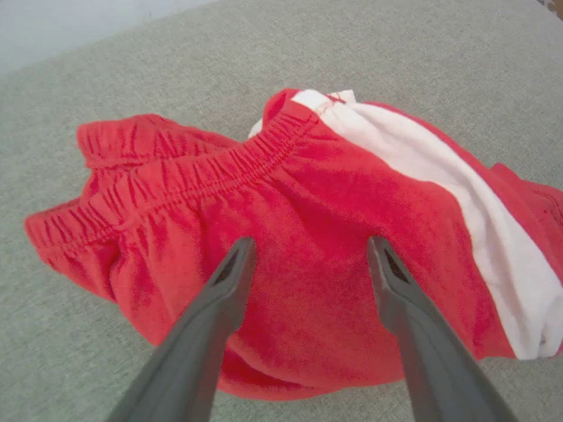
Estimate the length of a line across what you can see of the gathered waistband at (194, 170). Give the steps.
Real size ≈ 12.7 cm
Opposite edges: (38, 248), (313, 113)
Size in the image = sqrt((313 - 38)^2 + (248 - 113)^2) = 306 px
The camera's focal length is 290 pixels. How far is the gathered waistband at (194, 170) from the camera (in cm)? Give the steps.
Depth = focal length * real size / size in the image = 290 * 12.7 / 306 = 12.0 cm
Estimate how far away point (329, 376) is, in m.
0.119
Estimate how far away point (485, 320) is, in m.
0.125
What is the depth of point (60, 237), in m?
0.114
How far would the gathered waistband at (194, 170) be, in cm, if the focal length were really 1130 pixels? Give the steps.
Depth = focal length * real size / size in the image = 1130 * 12.7 / 306 = 46.9 cm
